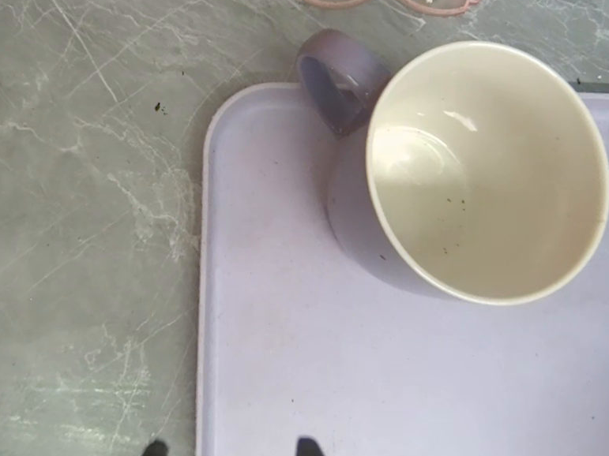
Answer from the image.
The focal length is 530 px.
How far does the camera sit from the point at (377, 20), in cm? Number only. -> 28.6
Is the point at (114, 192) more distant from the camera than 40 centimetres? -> no
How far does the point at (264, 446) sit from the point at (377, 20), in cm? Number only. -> 20.9
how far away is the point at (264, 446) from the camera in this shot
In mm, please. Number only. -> 257
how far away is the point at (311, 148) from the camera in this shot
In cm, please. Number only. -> 27.1
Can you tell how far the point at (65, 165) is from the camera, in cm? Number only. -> 25.1
